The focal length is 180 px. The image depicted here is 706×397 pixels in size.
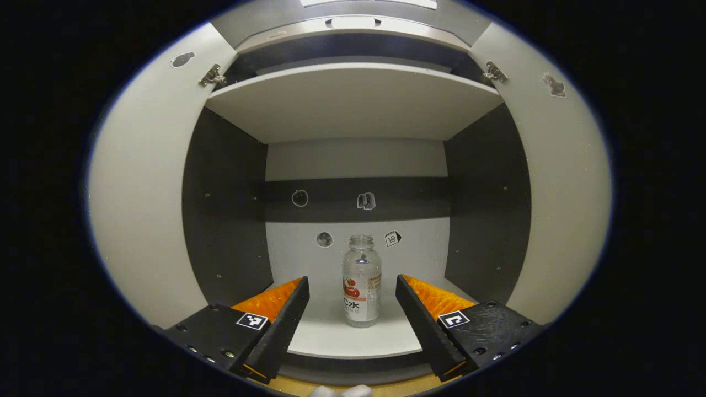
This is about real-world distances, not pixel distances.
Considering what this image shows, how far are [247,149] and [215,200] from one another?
0.16 metres

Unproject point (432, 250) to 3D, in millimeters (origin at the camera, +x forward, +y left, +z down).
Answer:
(390, -197, 142)

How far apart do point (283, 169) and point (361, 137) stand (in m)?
0.21

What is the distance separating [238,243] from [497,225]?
0.47 meters

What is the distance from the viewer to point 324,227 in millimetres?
386

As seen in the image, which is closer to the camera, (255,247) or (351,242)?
(351,242)

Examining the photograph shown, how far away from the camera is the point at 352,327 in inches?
9.24

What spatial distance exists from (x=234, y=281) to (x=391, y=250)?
34.4 cm

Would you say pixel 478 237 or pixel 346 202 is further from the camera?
pixel 346 202

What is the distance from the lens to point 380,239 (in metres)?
0.39

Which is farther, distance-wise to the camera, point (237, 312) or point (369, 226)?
point (369, 226)

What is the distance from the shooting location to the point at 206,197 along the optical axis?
19.8 cm

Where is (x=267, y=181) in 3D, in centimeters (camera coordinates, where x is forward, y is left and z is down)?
(39.2, 20.7, -5.2)

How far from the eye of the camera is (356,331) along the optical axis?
0.727 feet

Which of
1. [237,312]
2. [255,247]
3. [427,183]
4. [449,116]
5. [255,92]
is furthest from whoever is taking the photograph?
[427,183]

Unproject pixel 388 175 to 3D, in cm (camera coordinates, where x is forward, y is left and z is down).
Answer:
(39.4, -8.2, -6.6)

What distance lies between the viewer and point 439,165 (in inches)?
15.65

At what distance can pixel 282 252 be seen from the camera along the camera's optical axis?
38.3 centimetres

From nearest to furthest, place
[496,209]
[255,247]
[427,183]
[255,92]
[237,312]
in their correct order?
[237,312] < [255,92] < [496,209] < [255,247] < [427,183]

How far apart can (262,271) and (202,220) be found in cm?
23.4

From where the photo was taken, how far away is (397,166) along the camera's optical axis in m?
0.40

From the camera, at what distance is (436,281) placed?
38.2cm

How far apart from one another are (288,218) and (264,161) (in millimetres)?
176
